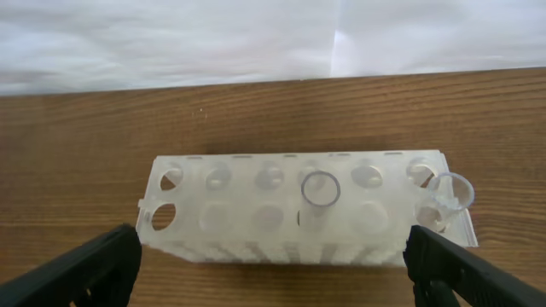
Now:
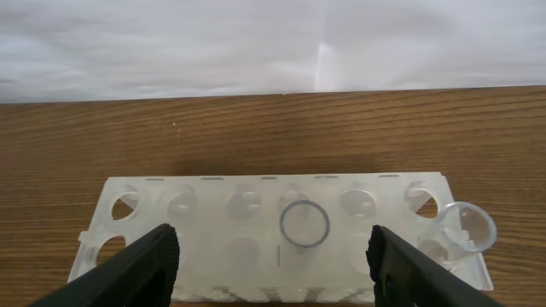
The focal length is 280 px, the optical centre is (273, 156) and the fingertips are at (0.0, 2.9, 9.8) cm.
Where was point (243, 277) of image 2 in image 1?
[269, 236]
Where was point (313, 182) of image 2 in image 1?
[328, 159]
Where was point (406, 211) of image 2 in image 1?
[409, 184]
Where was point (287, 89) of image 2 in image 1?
[305, 75]
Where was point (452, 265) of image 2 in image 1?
[445, 224]
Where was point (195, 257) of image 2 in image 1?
[231, 220]
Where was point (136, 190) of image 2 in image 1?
[180, 167]
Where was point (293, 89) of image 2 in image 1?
[310, 75]
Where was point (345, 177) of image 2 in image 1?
[356, 155]
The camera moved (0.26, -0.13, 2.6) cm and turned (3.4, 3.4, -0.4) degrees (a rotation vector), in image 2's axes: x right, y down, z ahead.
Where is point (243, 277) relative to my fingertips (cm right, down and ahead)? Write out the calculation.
In image 1: (269, 236)
Lens distortion: small
With the camera's turn undone = (269, 236) rotated by (-3.4, -3.4, 0.4) degrees = (251, 254)
Parallax in y = 254 - 277 = -23 px
Pixels from centre = 254 - 156 = 98 px
Depth = (focal length × move down - pixels from centre × move ahead) / parallax = (280 × (-0.13) - 98 × 2.6) / (-23) = (-36.4 - 254.8) / (-23) = -291.2 / (-23) = 12.7 cm
Right of the camera = (x - centre x) × depth / focal length = (243 - 273) × 12.7 / 280 = -1.4 cm
Down from the camera = (y - centre y) × depth / focal length = (277 - 156) × 12.7 / 280 = 5.5 cm
From the fingertips = (right, down, depth) - fingertips = (-1.4, 5.5, 12.7) - (0.0, 2.9, 9.8) = (-1.4, 2.6, 2.9) cm
Between the fingers? no
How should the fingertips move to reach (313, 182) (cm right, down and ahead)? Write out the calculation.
In image 1: (328, 159)
Lens distortion: small
With the camera's turn undone = (328, 159) rotated by (-3.4, -3.4, 0.4) degrees = (311, 176)
Parallax in y = 176 - 182 = -6 px, too small to triangulate
Depth by eye ≈ 14.3 cm
Right of the camera = (x - centre x) × depth / focal length = (313 - 273) × 14.3 / 280 = 2.0 cm
Down from the camera = (y - centre y) × depth / focal length = (182 - 156) × 14.3 / 280 = 1.3 cm
From the fingertips = (right, down, depth) - fingertips = (2.0, 1.3, 14.3) - (0.0, 2.9, 9.8) = (2.0, -1.6, 4.5) cm
Between the fingers? no
